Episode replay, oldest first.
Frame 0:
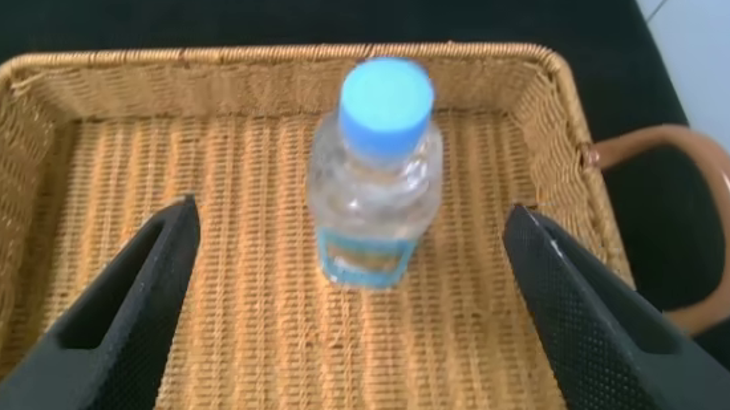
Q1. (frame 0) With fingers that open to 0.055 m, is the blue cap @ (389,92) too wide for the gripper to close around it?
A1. No.

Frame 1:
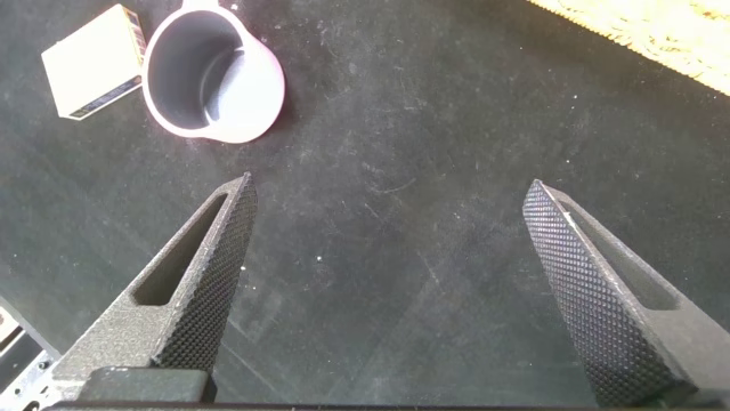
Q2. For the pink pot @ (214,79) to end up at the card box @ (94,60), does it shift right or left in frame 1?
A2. Left.

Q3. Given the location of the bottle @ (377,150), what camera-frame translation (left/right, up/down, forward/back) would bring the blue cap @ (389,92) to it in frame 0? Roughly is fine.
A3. Left by 0.00 m, down by 0.02 m, forward by 0.01 m.

